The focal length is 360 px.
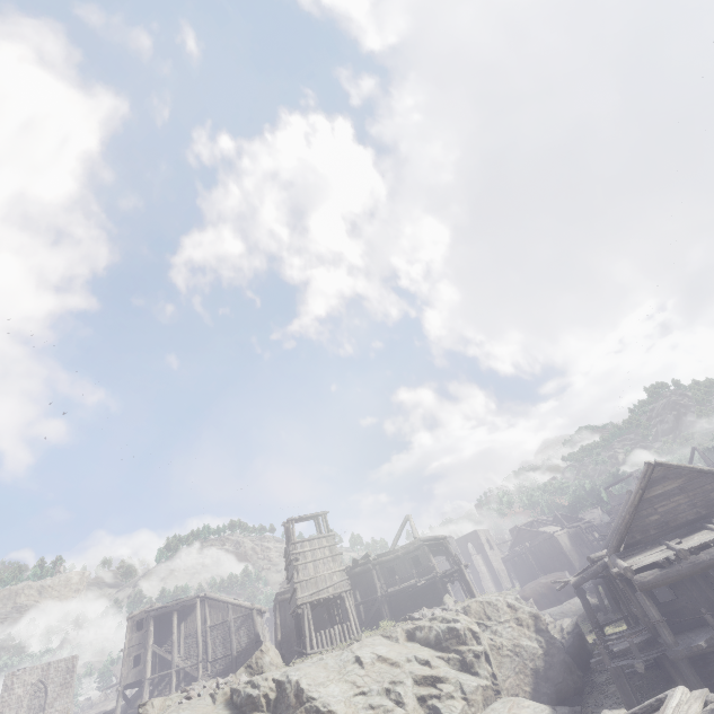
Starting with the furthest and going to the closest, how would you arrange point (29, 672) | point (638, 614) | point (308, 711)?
1. point (29, 672)
2. point (638, 614)
3. point (308, 711)

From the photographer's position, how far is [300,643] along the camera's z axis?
75.7ft

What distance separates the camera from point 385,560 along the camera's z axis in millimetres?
32573

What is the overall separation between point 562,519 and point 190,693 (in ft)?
229

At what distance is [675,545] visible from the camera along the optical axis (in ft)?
50.2

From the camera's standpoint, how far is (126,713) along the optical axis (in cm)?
3292

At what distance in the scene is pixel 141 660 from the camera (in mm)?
34303

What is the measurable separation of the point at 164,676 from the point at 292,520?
971 inches

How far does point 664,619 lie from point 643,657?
5.43 ft

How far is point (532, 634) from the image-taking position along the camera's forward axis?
20833 millimetres

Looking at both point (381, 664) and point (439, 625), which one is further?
point (439, 625)

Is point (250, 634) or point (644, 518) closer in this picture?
point (644, 518)

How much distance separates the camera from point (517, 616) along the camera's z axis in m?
21.3

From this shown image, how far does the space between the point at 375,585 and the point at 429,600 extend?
15.8 feet

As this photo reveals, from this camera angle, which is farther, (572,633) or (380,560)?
(380,560)

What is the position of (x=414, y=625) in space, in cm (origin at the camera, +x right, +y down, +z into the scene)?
(320, 1492, 1992)

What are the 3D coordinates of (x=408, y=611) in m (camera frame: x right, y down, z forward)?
(4.33, 21.28, 29.92)

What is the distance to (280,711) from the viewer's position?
14.4m

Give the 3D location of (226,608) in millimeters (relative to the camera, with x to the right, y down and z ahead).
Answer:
(-13982, 27079, 38678)

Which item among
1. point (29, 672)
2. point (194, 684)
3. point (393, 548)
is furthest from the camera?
point (29, 672)

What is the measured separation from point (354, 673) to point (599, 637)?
11067mm

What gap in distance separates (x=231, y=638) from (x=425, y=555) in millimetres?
22426

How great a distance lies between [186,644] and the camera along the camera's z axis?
36.7m
